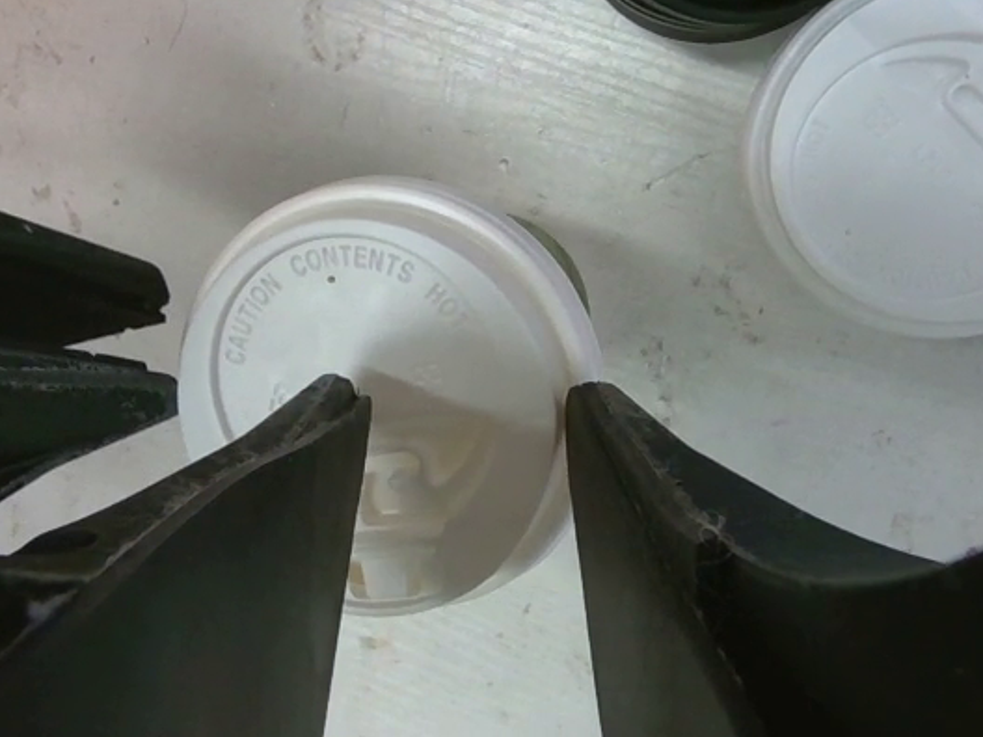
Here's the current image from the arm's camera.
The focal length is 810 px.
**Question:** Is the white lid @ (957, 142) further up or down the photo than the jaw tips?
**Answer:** up

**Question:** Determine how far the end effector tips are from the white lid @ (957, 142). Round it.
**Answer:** around 13 cm

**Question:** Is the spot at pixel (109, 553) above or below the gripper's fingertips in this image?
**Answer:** below

